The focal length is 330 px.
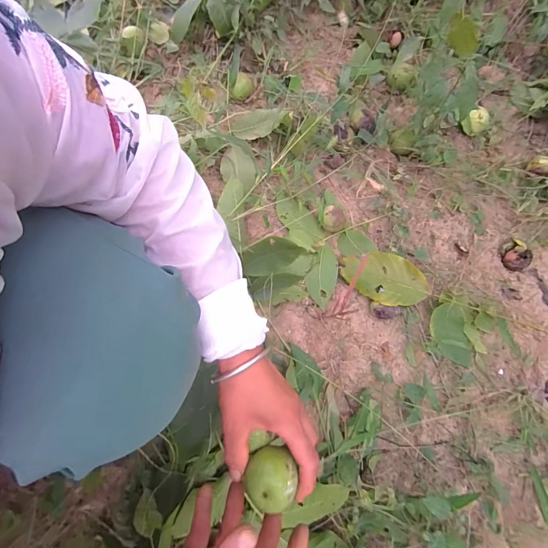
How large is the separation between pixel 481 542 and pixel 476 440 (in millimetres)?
116

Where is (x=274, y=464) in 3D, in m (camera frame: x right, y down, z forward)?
(0.000, 0.153, 0.274)

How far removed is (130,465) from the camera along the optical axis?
1.533 feet

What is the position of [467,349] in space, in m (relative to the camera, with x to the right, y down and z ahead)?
(0.293, 0.113, 0.518)

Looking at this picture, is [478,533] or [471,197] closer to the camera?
[478,533]

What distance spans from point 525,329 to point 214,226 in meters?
0.531

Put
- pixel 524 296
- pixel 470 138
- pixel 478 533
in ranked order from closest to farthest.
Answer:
pixel 478 533, pixel 524 296, pixel 470 138

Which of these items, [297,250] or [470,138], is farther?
[470,138]

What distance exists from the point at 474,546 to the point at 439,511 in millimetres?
123

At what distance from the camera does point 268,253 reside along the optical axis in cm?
48.8

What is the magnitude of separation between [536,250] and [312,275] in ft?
1.307

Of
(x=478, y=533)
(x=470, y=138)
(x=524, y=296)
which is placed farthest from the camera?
(x=470, y=138)

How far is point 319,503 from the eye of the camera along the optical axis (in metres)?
0.407

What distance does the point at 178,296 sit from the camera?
21.0cm

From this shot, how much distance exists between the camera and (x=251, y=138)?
0.587 meters

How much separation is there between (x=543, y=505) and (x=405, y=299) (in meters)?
0.326

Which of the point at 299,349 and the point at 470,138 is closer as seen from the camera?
the point at 299,349

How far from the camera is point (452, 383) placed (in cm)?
51.9

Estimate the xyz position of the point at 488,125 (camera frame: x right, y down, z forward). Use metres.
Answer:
(0.389, -0.272, 0.606)

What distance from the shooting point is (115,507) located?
46.3 centimetres

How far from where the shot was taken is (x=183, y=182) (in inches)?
10.74

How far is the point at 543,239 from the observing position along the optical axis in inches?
23.68

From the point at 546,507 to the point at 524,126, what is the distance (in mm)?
649
